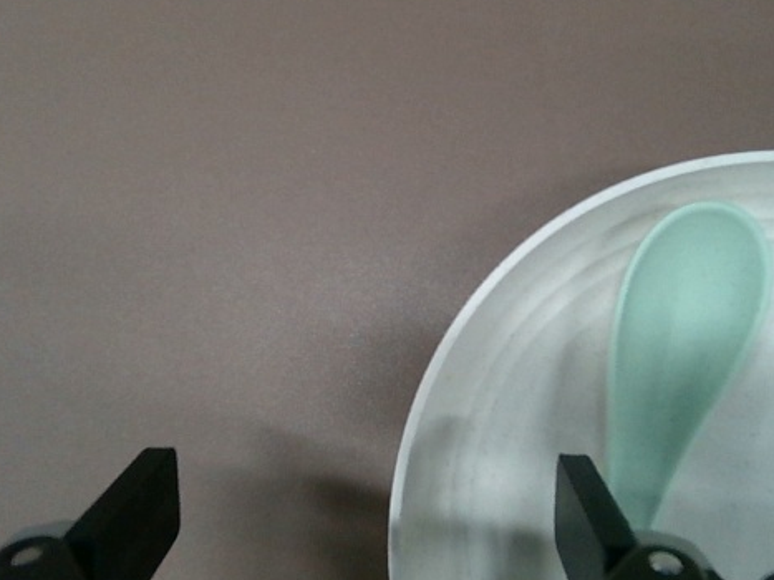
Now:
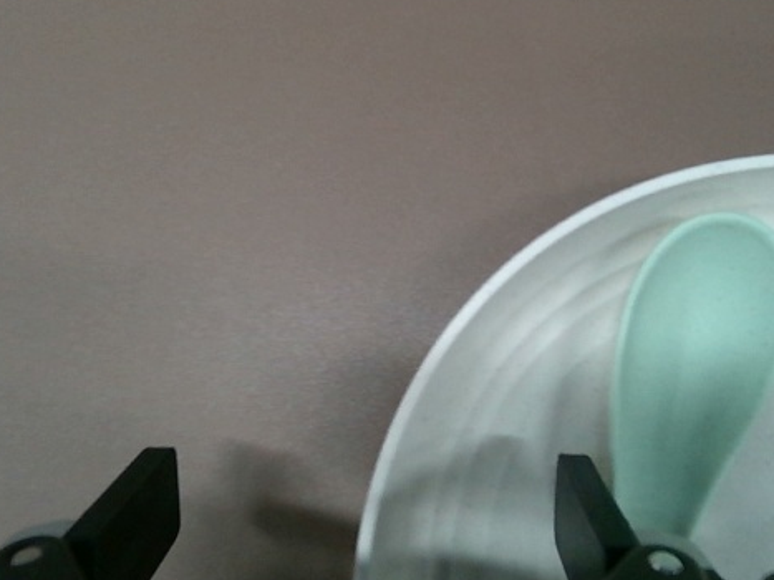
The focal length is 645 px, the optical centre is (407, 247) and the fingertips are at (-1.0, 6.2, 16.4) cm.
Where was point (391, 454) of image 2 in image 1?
[418, 409]
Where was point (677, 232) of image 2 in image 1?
[669, 218]
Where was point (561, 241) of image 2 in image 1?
[567, 225]
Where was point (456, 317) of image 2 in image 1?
[475, 292]
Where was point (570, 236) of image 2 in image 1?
[576, 221]
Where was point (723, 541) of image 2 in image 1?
[700, 481]
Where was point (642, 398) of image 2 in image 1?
[635, 362]
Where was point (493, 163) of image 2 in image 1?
[507, 151]
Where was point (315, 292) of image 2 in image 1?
[349, 266]
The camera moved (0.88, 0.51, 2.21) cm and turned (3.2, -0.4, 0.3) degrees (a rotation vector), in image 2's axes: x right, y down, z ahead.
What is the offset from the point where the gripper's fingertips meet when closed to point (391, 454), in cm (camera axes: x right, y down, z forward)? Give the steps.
Match in image 1: (418, 409)
Lens distortion: small
Corrected for the turn = (418, 409) rotated by (-3.2, 0.4, -0.3) degrees = (424, 448)
Disparity in x = 424 - 391 = 33 px
Pixels from centre = 424 - 407 = 17 px
Depth = (focal length · move right - pixels from centre · move ahead) / disparity = (645 · 0.88 - 17 · 2.21) / 33 = (567.6 - 37.57) / 33 = 530.03 / 33 = 16.1 cm
Right of the camera = (x - centre x) · depth / focal length = (391 - 407) · 16.1 / 645 = -0.4 cm
Down from the camera = (y - centre y) · depth / focal length = (454 - 247) · 16.1 / 645 = 5.2 cm
Offset = (right, down, depth) - fingertips = (-0.4, 5.2, 16.1) - (-1.0, 6.2, 16.4) = (0.6, -1.0, -0.3) cm
Is that point where the fingertips would close? maybe
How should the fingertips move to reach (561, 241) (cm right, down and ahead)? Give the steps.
Match in image 1: (567, 225)
Lens distortion: small
Corrected for the turn = (567, 225) rotated by (-3.2, 0.4, -0.3) degrees = (572, 260)
Disparity in y = 260 - 241 = 19 px
Pixels from centre = 260 - 247 = 13 px
Depth = (focal length · move down - pixels from centre · move ahead) / disparity = (645 · 0.51 - 13 · 2.21) / 19 = (328.95 - 28.73) / 19 = 300.22 / 19 = 15.8 cm
Right of the camera = (x - centre x) · depth / focal length = (561 - 407) · 15.8 / 645 = 3.8 cm
Down from the camera = (y - centre y) · depth / focal length = (241 - 247) · 15.8 / 645 = -0.1 cm
Offset = (right, down, depth) - fingertips = (3.8, -0.1, 15.8) - (-1.0, 6.2, 16.4) = (4.8, -6.3, -0.6) cm
Is that point where the fingertips would close? no
